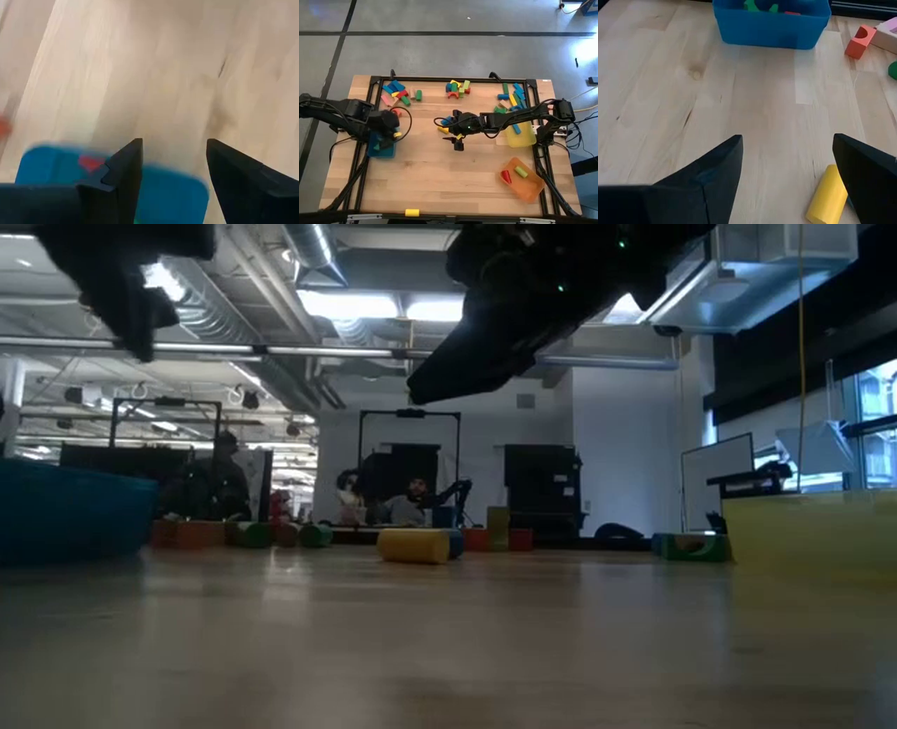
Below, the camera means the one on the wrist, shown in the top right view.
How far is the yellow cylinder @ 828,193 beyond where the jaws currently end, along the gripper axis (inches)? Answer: That'd be 2.4 inches.
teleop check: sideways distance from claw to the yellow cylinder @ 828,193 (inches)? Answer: From here, 2.0 inches to the right.
